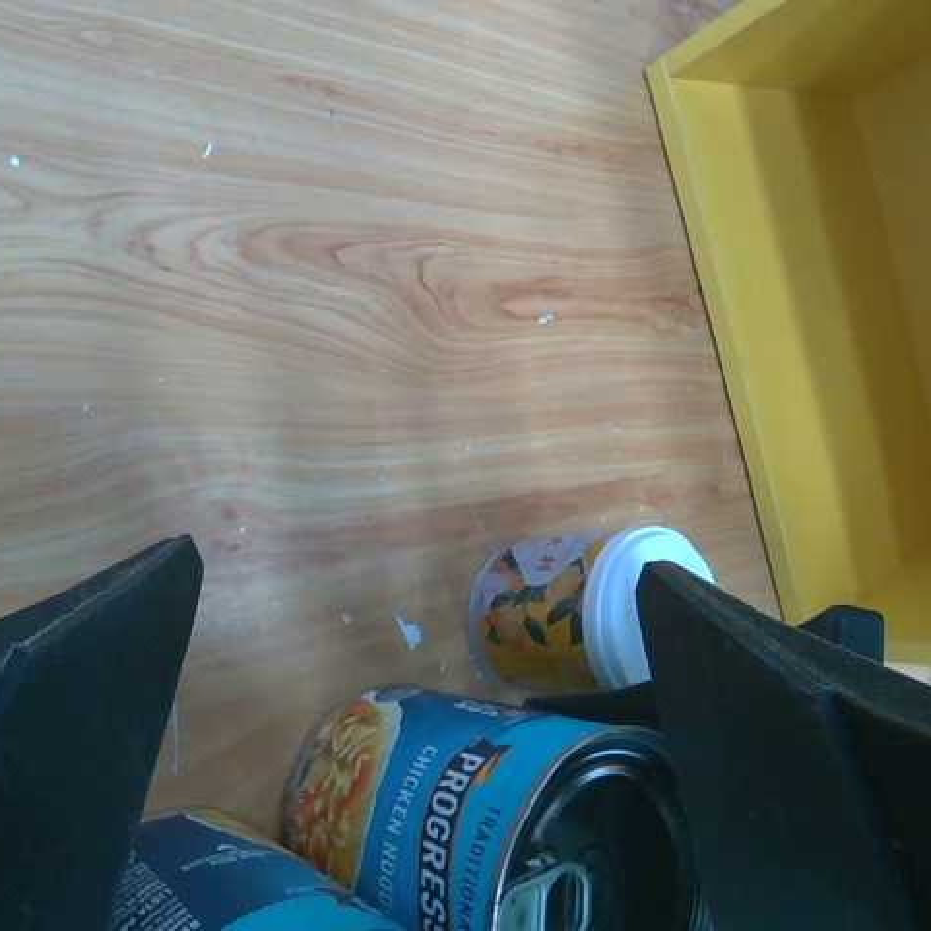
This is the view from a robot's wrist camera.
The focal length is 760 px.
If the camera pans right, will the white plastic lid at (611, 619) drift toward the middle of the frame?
Yes.
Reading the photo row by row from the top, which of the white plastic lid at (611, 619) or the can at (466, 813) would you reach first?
The white plastic lid.
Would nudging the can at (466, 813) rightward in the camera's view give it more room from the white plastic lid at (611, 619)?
No.
